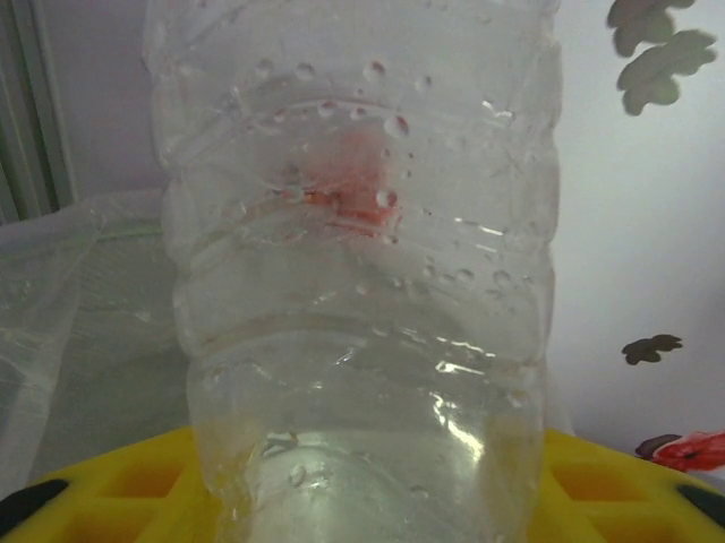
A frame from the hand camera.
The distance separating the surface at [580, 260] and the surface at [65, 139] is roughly 35.4 centimeters.
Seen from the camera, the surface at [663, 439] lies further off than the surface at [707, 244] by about 14.7 centimeters.
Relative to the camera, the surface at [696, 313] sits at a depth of 30.8 centimeters.
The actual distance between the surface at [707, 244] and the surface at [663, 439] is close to 24.1 centimeters.
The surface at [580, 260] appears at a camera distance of 29.4 centimeters.
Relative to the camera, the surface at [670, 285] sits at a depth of 29.5 centimeters.
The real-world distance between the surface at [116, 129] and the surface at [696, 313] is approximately 41.2 centimeters.
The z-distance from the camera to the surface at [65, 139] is 29.6 centimeters.
